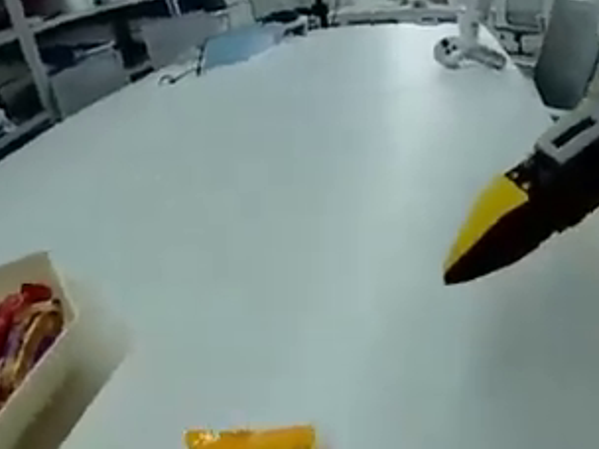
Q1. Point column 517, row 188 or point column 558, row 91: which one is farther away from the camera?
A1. point column 558, row 91

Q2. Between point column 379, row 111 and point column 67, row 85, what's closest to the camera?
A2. point column 379, row 111

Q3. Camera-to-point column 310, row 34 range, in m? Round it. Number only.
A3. 1.46

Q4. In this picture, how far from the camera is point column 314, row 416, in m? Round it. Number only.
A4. 0.15

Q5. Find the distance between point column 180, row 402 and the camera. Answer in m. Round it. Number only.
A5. 0.17

